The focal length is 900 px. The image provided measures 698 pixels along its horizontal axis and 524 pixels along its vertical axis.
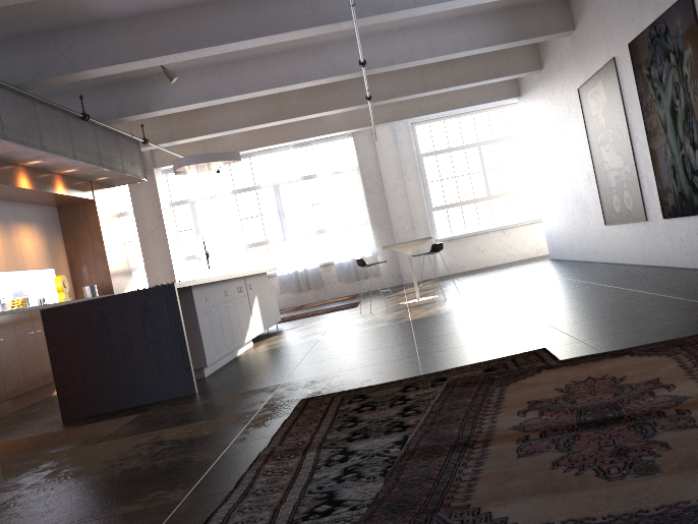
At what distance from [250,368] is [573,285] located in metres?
4.16

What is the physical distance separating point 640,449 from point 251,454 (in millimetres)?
2211

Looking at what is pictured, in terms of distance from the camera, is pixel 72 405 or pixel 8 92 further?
pixel 8 92

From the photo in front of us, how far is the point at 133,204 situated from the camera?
18.9 metres

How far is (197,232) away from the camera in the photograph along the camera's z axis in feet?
70.9

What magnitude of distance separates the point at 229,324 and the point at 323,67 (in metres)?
4.44

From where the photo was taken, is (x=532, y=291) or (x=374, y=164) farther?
(x=374, y=164)

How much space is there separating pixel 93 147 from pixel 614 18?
6.91 meters

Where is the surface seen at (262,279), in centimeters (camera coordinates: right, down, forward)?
(-127, 25, 1347)

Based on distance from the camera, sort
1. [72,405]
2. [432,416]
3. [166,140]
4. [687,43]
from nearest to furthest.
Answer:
1. [432,416]
2. [72,405]
3. [687,43]
4. [166,140]

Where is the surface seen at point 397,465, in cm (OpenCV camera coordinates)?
(19, 80, 357)

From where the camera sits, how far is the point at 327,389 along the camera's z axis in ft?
20.9

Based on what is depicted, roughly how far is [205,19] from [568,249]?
9058 millimetres

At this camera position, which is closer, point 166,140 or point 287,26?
point 287,26

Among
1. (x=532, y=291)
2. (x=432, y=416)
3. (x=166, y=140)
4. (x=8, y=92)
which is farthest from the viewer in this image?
(x=166, y=140)

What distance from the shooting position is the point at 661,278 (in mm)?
9279

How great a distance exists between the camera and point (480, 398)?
4.59 metres

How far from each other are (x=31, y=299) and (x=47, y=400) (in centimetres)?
264

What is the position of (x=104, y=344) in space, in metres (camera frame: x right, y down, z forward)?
(-2.05, 0.69, 7.87)

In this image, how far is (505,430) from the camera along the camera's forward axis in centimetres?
372

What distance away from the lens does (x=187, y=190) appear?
21.8 m

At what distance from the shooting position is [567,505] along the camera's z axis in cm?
261

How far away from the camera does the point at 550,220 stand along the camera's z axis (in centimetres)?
1790
